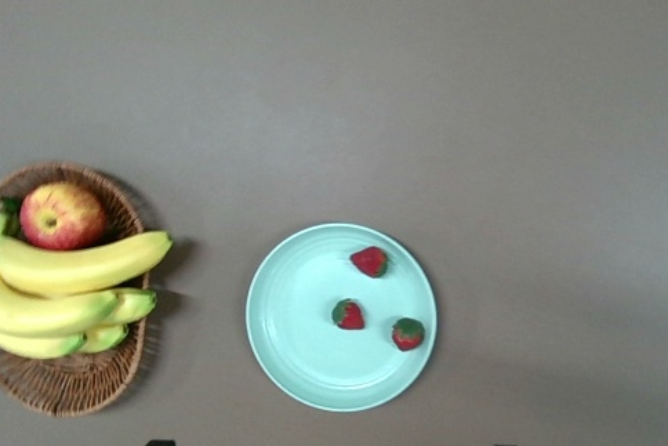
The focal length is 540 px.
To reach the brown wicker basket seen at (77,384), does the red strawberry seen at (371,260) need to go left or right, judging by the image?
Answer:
left
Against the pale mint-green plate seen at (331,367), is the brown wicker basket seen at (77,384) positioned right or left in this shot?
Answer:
left
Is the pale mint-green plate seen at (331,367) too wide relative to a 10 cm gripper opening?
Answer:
yes
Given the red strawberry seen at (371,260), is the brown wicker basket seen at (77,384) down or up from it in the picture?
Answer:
down
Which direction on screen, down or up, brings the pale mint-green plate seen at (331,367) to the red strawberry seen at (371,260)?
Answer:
up
